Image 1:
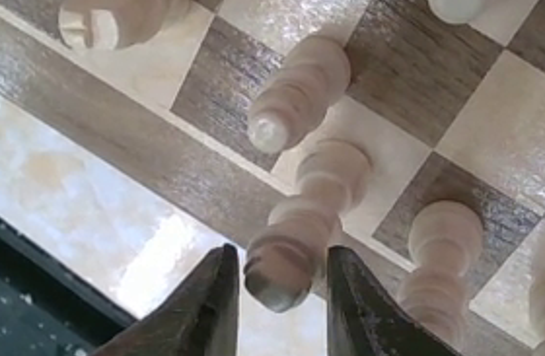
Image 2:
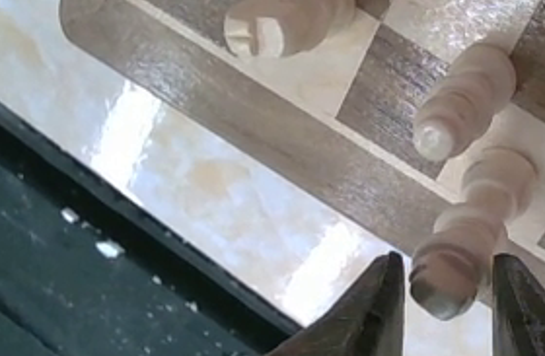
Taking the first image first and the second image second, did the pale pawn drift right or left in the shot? right
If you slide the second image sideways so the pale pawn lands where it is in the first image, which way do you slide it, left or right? left
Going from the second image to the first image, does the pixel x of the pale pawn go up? no
